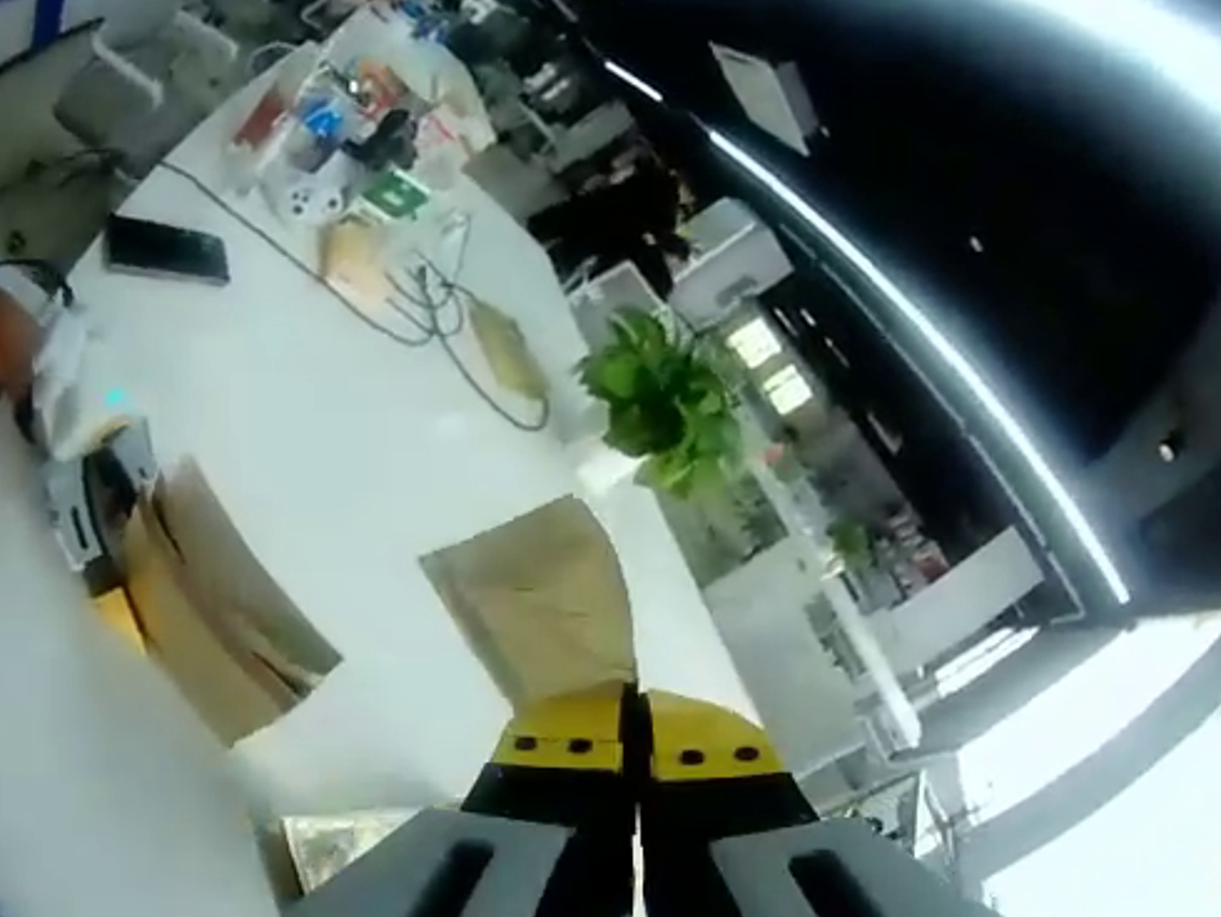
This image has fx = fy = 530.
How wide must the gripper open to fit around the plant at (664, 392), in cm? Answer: around 20.4 cm
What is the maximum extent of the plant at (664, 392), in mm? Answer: around 332 mm
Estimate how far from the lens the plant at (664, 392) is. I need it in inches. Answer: around 33.7 in
